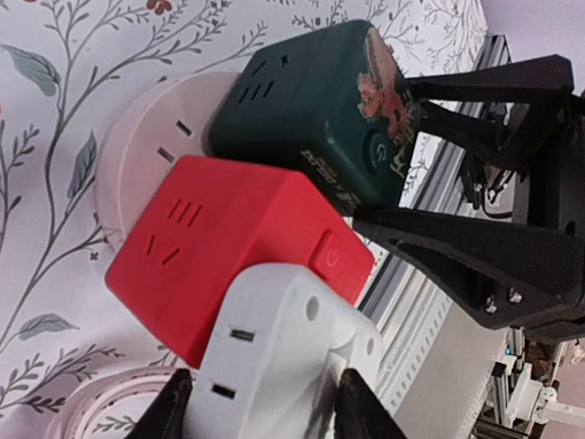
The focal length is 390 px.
- What left/right and up/down correction puts the red cube socket at (219, 218) dead ahead of the jaws? (in centimeters) Just the number. Count right and down as positive.
= -1.3, -3.4
- Ignoring left-right and up-down, how far ahead of the fingers along the gripper's axis is the red cube socket at (219, 218)? (in centimeters) Just the number.
= 3.2
- Depth reading at the white plug at (286, 336)? (in centimeters) Just the number.
= 7.7
- Estimate the sideways and vertical offset of the white plug at (286, 336) from the gripper's line of sight. (in centimeters) Just the number. Count right and down as positive.
= 0.4, -2.6
